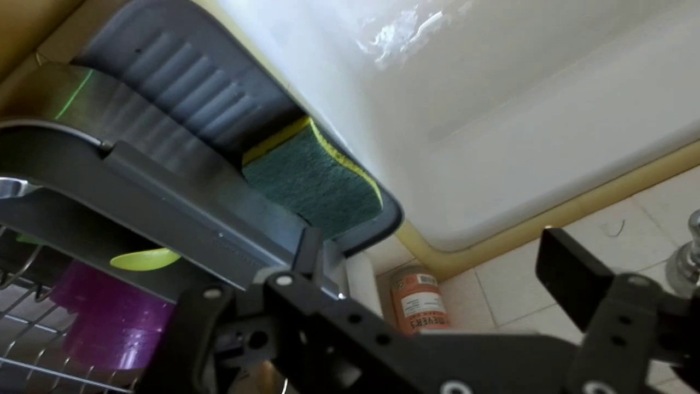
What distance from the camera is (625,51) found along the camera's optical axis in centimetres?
55.7

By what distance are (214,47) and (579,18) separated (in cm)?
47.9

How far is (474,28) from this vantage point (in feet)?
1.691

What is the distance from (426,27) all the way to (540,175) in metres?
0.265

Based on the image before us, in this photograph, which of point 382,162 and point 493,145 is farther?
point 493,145

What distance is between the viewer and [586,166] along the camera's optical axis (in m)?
0.553

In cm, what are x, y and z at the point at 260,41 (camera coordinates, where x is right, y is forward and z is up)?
(-8.0, 34.5, 13.5)

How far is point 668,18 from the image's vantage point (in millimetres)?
533

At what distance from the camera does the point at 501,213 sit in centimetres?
58.5

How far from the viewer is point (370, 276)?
1.536 feet

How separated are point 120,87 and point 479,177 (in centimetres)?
50.6

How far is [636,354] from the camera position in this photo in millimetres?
80

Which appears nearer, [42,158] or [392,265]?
[42,158]

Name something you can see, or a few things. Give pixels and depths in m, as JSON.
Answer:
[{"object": "yellow-green spoon", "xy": [144, 259], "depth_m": 0.250}, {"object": "dishrack", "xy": [163, 207], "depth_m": 0.251}, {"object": "orange-labelled bottle", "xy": [421, 301], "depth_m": 0.530}]

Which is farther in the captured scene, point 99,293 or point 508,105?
point 508,105

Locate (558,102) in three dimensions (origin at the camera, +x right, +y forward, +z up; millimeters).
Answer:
(299, 584, 140)

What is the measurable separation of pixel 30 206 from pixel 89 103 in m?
0.069

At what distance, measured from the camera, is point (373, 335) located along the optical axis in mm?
86
